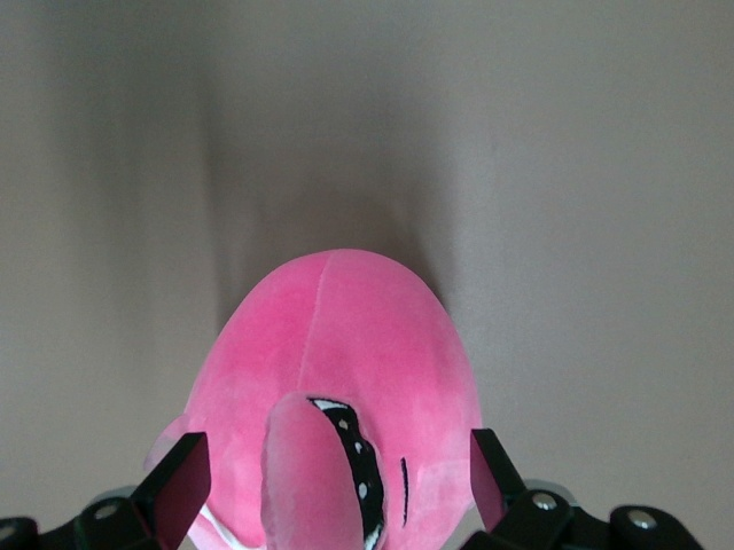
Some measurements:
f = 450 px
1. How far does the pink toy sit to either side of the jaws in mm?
Left: 2 millimetres.
